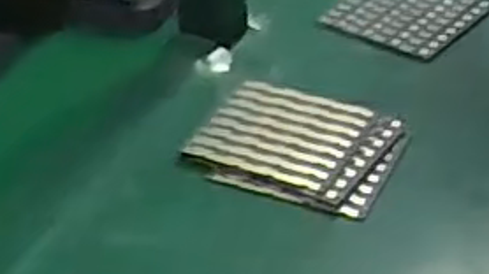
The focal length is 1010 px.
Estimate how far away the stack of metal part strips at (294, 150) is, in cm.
67.6
